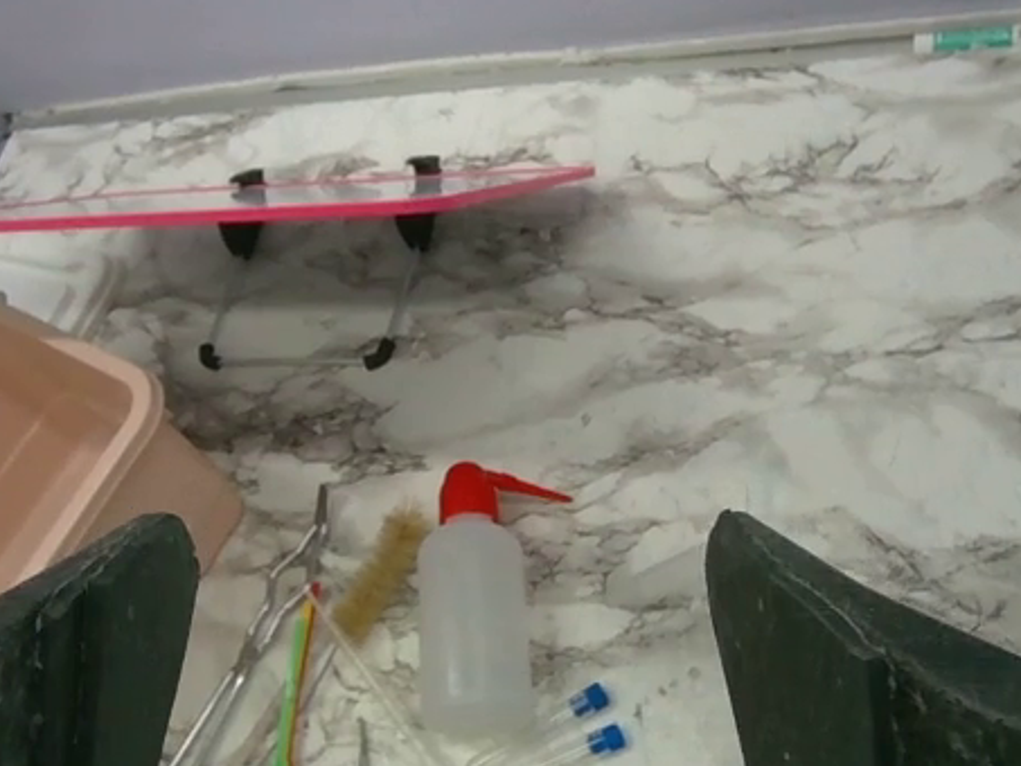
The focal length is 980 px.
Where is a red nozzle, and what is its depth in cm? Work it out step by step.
Location: (472, 485)
Opposite edges: (439, 492), (543, 488)
Apparent size = √((543 - 439)² + (492 - 488)²) = 104 px
Real size ≈ 6.3 cm
Distance from the camera = focal length · real size / apparent size = 980 · 6.3 / 104 = 59.4 cm
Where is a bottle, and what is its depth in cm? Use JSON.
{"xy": [478, 695], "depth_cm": 49.9}
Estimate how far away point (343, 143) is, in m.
0.80
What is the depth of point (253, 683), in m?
0.59
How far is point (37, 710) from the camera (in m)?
0.10
